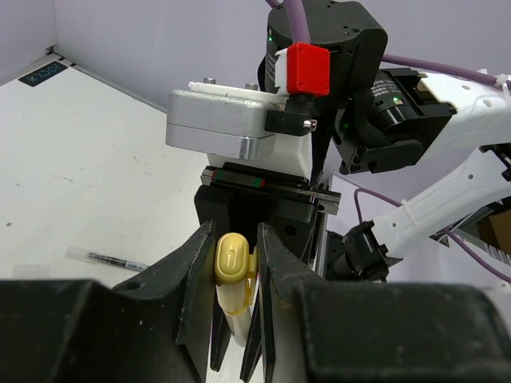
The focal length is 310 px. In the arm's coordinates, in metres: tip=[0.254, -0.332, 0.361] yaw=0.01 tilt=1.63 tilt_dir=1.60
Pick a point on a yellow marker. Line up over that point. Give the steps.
Yellow marker: pixel (235, 262)
Where the gripper would land: below the image
Error right in the image ≈ -0.003 m
Error up in the image ≈ -0.023 m (measured parallel to the ground, though from here the point appears above the landing spot)
Image right, in the arm's axes = (cos(yaw), sin(yaw)) = (cos(0.01), sin(0.01)) = (1.000, 0.010)
Image up, in the arm's axes = (-sin(yaw), cos(yaw)) = (-0.010, 1.000)
Move = error right × image right + error up × image up = -0.003 × (1.000, 0.010) + (-0.023) × (-0.010, 1.000) = (-0.003, -0.023) m
Target = tip + move = (0.254, -0.332) + (-0.003, -0.023) = (0.251, -0.355) m
Length of the move = √((-0.003)² + (-0.023)²) = 0.023 m
Already lined up (within 0.02 m)? 0.023 ≥ 0.02, so no
